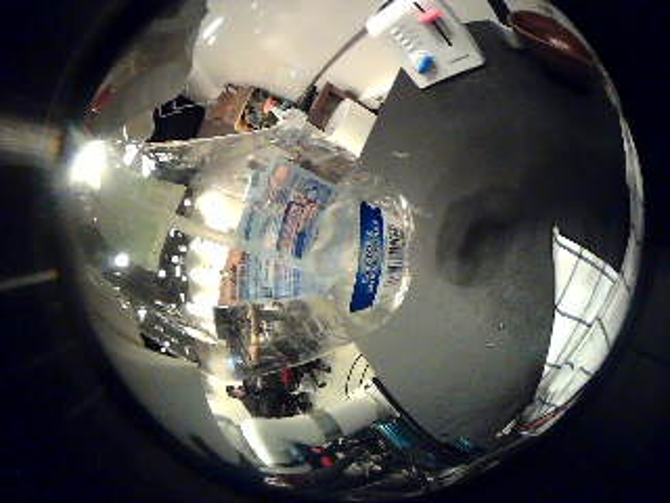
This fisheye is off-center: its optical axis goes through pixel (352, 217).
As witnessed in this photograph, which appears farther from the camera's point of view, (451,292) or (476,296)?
(451,292)

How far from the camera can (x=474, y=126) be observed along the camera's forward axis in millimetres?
187

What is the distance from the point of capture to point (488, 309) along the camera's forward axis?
0.128 m

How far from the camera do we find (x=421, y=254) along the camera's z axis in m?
0.222

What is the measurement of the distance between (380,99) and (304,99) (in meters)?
0.562

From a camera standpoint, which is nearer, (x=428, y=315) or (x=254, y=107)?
(x=428, y=315)

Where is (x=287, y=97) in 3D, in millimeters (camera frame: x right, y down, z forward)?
(-712, -1174, 1280)

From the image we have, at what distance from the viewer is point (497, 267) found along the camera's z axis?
137 millimetres

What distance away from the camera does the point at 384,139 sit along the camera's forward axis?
35.4 centimetres

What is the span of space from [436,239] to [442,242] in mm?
10

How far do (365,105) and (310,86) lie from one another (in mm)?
463

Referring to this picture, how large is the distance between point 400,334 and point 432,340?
55 mm

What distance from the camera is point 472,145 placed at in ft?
0.618

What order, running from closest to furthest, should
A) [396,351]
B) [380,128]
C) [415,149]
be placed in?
1. [396,351]
2. [415,149]
3. [380,128]

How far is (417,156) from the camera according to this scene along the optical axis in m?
0.268

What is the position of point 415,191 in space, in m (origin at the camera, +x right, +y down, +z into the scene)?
(0.098, -0.036, 0.257)

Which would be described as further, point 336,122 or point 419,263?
point 336,122

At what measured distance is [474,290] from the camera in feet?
0.493

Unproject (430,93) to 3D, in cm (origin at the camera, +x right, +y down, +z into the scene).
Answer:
(15.5, -25.7, 26.5)

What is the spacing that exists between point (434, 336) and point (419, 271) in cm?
9.8

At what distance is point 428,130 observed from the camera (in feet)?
0.844

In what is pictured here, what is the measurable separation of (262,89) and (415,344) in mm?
2110

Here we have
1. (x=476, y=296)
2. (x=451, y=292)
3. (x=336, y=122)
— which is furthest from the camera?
(x=336, y=122)
